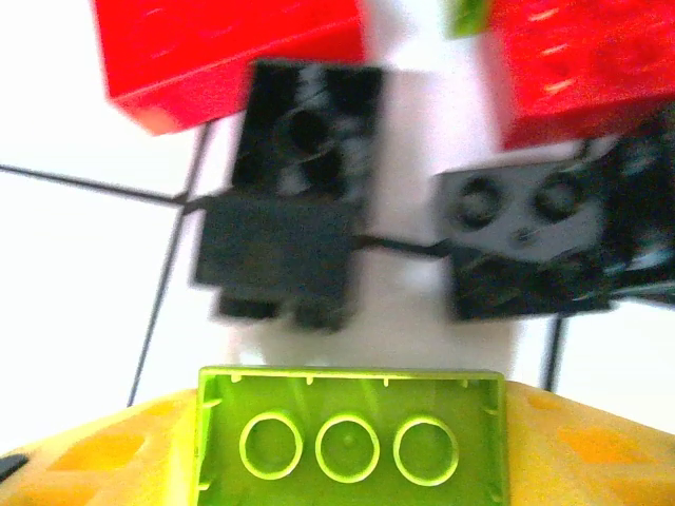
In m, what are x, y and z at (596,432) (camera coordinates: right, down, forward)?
(0.043, 0.029, 0.069)

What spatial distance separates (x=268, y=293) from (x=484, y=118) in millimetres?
73

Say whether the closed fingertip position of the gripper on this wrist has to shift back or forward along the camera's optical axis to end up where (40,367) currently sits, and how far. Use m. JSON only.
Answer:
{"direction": "forward", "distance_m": 0.021}

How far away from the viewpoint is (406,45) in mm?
113

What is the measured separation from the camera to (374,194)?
10.8 cm

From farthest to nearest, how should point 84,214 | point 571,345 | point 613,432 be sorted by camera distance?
1. point 84,214
2. point 571,345
3. point 613,432

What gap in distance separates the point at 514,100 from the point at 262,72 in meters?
0.06

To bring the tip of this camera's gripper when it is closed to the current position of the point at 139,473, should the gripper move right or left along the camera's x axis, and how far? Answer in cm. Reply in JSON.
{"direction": "left", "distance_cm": 3.4}

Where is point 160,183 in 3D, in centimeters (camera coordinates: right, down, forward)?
(-5.0, -2.1, 11.7)

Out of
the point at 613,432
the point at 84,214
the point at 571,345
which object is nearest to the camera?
the point at 613,432

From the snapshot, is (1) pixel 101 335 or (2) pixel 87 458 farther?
(1) pixel 101 335

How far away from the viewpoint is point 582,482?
0.203ft

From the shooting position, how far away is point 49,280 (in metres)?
0.12

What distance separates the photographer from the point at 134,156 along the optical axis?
12.0 centimetres

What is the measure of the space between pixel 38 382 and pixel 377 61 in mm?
128

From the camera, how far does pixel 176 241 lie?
0.11 m

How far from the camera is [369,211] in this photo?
0.351 ft

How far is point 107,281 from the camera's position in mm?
115

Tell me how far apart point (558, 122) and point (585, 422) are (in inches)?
2.43

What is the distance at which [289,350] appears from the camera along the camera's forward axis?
0.345ft

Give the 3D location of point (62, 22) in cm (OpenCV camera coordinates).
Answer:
(-8.7, -7.5, 13.1)

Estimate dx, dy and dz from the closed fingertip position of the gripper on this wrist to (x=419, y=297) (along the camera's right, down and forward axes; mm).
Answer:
(18, -24, 9)

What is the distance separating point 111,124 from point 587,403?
147 mm

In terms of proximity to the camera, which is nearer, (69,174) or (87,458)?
(87,458)

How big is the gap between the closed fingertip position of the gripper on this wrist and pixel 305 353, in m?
0.02

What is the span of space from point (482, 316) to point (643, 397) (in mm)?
47

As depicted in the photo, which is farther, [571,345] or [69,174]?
[69,174]
